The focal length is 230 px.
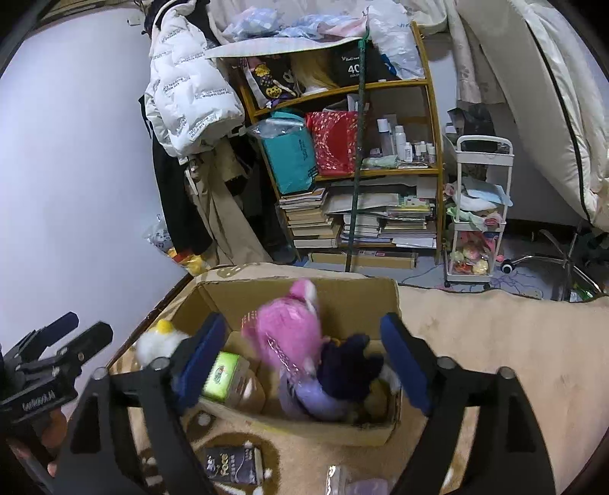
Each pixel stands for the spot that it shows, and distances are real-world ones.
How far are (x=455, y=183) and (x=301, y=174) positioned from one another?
587 mm

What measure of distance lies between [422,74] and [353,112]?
28.8 centimetres

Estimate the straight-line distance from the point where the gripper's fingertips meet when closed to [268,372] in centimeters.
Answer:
19.4

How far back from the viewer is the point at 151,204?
0.997 m

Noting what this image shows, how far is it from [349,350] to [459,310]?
23.2cm

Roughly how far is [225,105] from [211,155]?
367 mm

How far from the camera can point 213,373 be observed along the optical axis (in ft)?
0.632

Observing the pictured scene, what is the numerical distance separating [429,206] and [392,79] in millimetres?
506

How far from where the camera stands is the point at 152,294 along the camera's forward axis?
3.489ft

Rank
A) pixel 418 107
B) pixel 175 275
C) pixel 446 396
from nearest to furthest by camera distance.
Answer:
pixel 446 396 → pixel 418 107 → pixel 175 275

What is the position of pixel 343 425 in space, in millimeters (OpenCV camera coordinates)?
(25, 106, 114)

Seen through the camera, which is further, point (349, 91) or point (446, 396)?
point (349, 91)

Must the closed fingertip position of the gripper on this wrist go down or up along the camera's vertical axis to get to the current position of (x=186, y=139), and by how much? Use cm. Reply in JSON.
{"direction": "up", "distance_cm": 38.4}

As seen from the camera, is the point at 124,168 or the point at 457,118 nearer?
the point at 457,118

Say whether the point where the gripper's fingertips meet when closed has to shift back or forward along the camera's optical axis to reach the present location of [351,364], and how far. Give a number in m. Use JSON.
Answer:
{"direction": "forward", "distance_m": 0.021}

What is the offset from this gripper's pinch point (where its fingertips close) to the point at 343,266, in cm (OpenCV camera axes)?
(18.5, 2.5, 93.1)

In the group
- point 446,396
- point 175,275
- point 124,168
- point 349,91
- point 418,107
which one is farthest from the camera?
point 175,275

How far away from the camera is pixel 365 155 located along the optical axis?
85.5cm

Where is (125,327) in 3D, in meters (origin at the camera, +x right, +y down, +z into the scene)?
(-0.926, 0.387, 0.919)

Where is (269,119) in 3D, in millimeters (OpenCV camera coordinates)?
(-127, -504, 780)

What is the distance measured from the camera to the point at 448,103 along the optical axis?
2.309 feet

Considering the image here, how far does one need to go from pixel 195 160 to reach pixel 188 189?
0.415 feet

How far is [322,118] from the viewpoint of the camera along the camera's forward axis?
0.740 metres

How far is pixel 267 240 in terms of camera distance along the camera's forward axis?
117.4 centimetres

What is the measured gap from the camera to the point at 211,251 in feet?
3.521

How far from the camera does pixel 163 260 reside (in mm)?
1102

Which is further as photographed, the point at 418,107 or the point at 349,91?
the point at 418,107
